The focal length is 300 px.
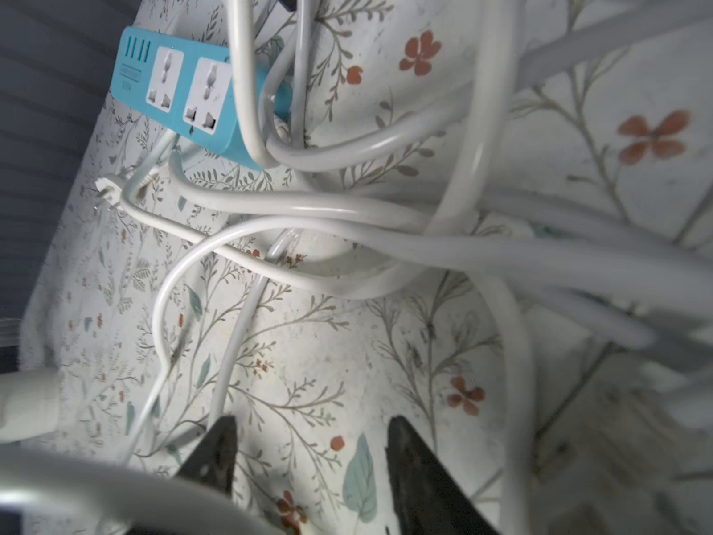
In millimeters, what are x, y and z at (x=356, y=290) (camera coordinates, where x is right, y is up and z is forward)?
(-1, -9, 126)

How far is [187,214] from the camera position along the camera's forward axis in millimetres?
218

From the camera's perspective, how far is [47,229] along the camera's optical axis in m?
0.482

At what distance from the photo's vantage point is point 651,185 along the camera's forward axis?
91 mm

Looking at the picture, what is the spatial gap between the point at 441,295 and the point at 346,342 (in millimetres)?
47

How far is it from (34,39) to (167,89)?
317 millimetres

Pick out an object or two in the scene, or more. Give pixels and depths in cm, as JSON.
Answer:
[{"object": "blue power strip", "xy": [178, 87], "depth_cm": 16.4}]

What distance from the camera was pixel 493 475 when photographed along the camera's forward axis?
107 mm

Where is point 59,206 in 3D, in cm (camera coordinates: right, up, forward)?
(-52.8, 10.1, 46.1)

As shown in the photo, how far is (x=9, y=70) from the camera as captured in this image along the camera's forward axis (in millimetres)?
299

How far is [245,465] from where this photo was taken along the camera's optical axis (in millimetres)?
169

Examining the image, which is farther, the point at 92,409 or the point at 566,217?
the point at 92,409

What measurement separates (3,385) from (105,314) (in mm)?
221

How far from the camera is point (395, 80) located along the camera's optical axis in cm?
13.1

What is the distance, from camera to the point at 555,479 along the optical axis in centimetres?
9.4

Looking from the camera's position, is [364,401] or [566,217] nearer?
[566,217]

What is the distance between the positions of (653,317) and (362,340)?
0.088 meters

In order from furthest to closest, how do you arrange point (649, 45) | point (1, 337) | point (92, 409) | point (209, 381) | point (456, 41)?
point (1, 337) > point (92, 409) > point (209, 381) > point (456, 41) > point (649, 45)
